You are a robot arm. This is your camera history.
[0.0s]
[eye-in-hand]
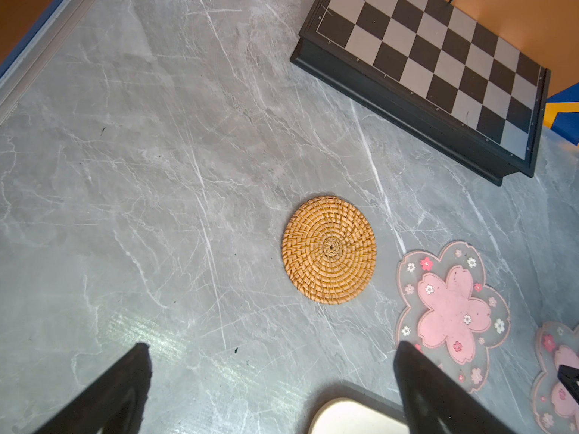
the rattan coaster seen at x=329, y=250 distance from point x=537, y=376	29.2 cm
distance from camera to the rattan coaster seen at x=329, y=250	27.4 cm
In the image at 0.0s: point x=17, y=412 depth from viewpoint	19.0 cm
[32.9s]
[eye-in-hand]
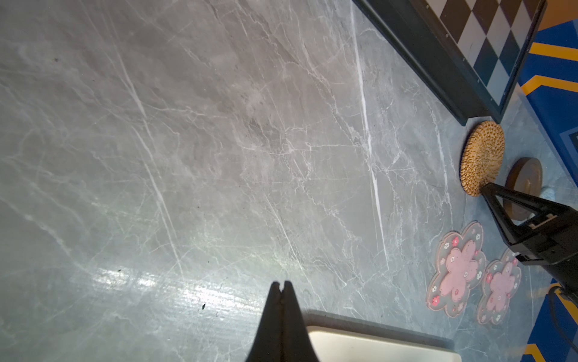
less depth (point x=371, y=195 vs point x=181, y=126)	point x=181, y=126
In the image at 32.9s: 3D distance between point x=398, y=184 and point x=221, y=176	21.2 cm
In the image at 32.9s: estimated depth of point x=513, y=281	41.8 cm
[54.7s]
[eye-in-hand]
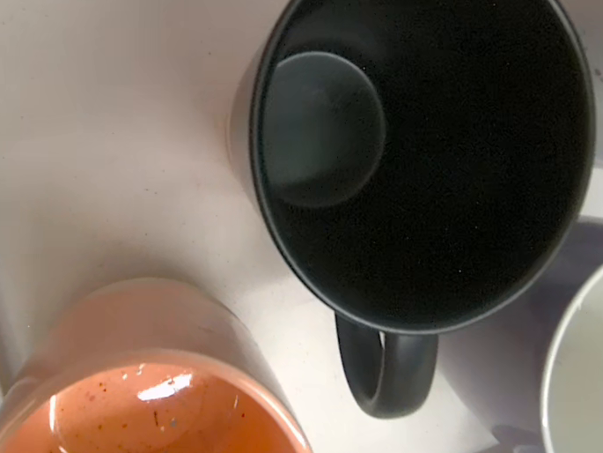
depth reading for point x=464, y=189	19.6 cm
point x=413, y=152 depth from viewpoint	22.6 cm
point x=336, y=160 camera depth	23.8 cm
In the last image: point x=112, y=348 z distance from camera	14.3 cm
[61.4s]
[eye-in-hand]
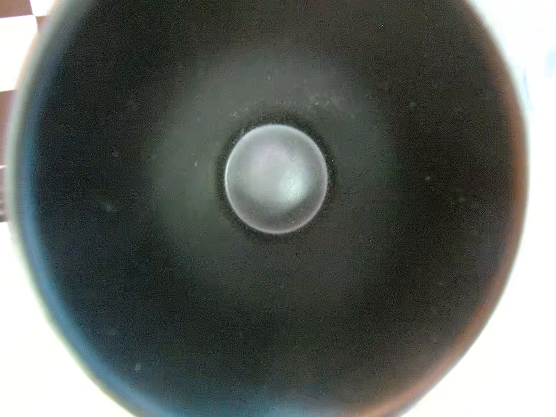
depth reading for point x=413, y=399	5.3 cm
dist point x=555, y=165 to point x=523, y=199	23.2 cm
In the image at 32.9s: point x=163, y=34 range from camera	14.2 cm
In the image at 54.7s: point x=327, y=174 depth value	23.8 cm
